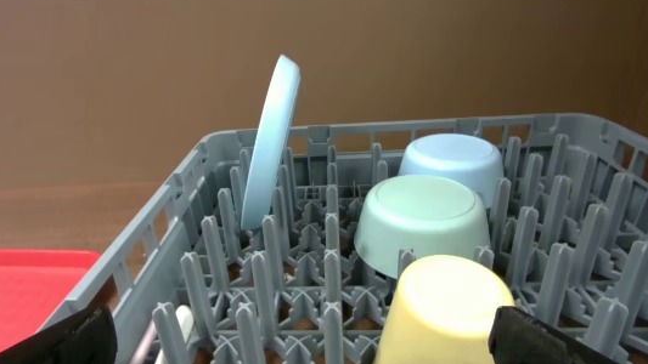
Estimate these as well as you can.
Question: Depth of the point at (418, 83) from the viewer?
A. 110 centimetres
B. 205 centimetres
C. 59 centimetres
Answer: C.

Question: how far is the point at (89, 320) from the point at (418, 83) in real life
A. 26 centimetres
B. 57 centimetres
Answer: B.

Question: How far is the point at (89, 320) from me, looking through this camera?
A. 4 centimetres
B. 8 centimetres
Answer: B.

